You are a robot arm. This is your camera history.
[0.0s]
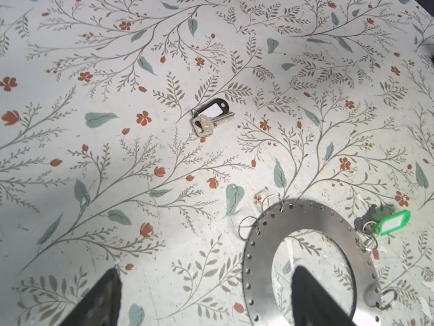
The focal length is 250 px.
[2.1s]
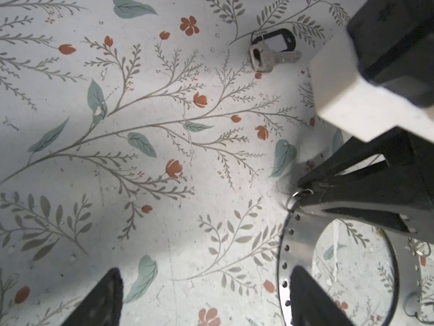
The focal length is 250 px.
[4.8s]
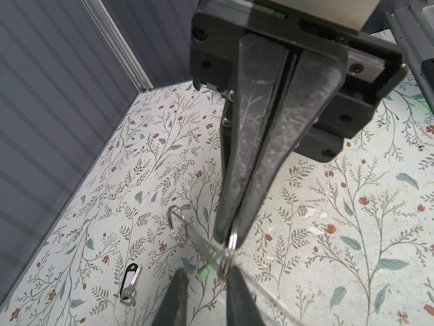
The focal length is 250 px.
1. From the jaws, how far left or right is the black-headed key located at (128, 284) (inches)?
left: 4.5 inches
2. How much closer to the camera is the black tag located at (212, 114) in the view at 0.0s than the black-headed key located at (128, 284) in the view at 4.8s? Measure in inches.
3.5 inches
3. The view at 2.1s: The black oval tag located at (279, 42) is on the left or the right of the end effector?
right
